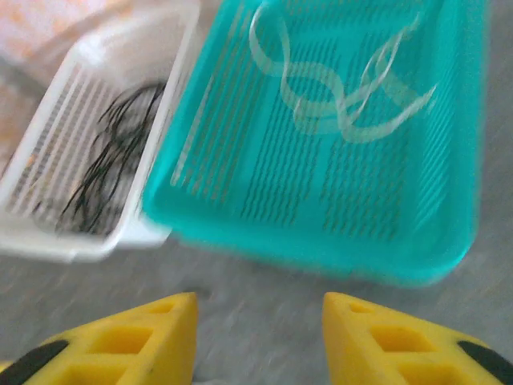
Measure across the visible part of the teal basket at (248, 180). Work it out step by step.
True size ≈ 26.1 cm
Opposite edges: (170, 127), (480, 144)
Size in the image = √((480 - 170)² + (144 - 127)²) = 310 px
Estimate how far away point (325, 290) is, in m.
0.29
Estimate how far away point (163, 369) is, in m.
0.06
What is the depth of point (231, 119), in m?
0.37
